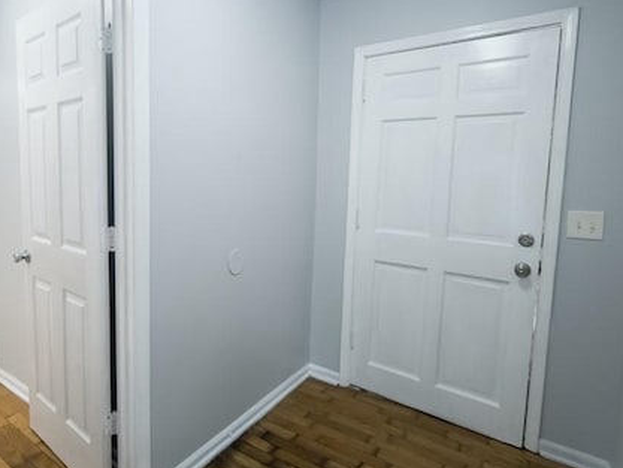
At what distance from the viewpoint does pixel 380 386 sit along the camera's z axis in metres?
2.55

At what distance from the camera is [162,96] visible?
1.42 m

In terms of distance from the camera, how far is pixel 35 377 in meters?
1.84

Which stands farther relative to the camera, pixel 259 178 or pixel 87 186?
pixel 259 178

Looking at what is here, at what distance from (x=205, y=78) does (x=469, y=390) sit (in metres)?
2.05

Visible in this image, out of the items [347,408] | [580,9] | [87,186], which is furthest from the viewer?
[347,408]

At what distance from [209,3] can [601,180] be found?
183 centimetres

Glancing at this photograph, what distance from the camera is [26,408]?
2.11 m

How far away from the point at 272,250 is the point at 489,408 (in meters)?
1.37

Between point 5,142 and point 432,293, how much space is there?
251 centimetres

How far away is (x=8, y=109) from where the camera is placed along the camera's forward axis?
6.43ft

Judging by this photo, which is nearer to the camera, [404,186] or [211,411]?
[211,411]

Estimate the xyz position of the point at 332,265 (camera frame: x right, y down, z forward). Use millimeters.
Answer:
(110, 190, 2598)

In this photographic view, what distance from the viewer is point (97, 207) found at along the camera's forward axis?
1.40m

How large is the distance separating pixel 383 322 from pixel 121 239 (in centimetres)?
163

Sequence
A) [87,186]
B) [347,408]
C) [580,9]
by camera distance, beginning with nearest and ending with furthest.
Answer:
[87,186] < [580,9] < [347,408]

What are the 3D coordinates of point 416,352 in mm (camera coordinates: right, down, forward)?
(562, 655, 2420)

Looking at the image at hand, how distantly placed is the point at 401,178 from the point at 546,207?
67 centimetres

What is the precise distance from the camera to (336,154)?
2.49m

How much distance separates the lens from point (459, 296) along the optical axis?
2.27 meters

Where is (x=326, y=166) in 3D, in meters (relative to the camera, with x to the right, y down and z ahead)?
(0.07, -0.43, 2.53)

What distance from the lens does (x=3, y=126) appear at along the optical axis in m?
2.00
